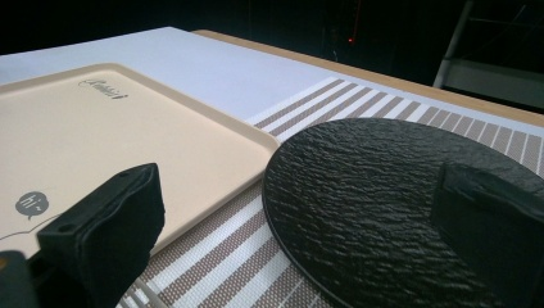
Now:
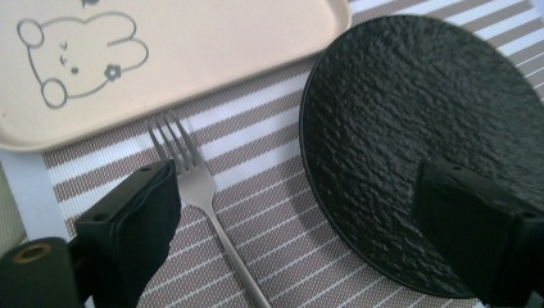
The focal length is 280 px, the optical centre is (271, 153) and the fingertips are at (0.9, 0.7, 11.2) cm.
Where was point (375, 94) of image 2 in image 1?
[330, 183]
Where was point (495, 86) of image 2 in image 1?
[420, 141]
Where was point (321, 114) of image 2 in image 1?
[289, 214]
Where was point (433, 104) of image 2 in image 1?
[383, 172]
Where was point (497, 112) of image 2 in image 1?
[437, 156]
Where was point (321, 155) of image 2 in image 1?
[308, 249]
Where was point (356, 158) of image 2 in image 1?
[346, 240]
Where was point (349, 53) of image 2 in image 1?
[289, 161]
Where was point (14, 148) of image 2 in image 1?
out of view
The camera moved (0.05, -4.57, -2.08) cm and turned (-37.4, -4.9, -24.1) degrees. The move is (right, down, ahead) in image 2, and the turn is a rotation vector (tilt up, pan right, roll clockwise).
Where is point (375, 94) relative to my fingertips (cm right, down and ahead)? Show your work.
Match in image 1: (330, 183)
Lens distortion: small
Without the rotation = (330, 183) rotated by (37.4, 4.9, 24.1) degrees = (387, 21)
Parallax in y = 21 - 94 = -73 px
Pixels from centre = 21 - 153 = -132 px
Depth = (focal length * move down - pixels from centre * move ahead) / parallax = (280 * (-4.57) - (-132) * (-2.08)) / (-73) = (-1279.6 - 274.56) / (-73) = -1554.16 / (-73) = 21.3 cm
Right of the camera = (x - centre x) * depth / focal length = (375 - 271) * 21.3 / 280 = 7.9 cm
Down from the camera = (y - centre y) * depth / focal length = (94 - 153) * 21.3 / 280 = -4.5 cm
Offset = (right, down, depth) - fingertips = (7.9, -4.5, 21.3) - (0.9, 0.7, 11.2) = (7.0, -5.2, 10.1) cm
Would the fingertips close on that exact spot? no
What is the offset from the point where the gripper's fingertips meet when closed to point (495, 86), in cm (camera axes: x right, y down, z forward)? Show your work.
Match in image 1: (420, 141)
Lens distortion: small
Without the rotation = (420, 141) rotated by (37.4, 4.9, 24.1) degrees = (520, 17)
Parallax in y = 17 - 86 = -69 px
Pixels from centre = 17 - 153 = -136 px
Depth = (focal length * move down - pixels from centre * move ahead) / parallax = (280 * (-4.57) - (-136) * (-2.08)) / (-69) = (-1279.6 - 282.88) / (-69) = -1562.48 / (-69) = 22.6 cm
Right of the camera ~ 18.3 cm
Down from the camera ~ -5.5 cm
Offset = (right, down, depth) - fingertips = (18.3, -5.5, 22.6) - (0.9, 0.7, 11.2) = (17.4, -6.2, 11.4) cm
Would the fingertips close on that exact spot? no
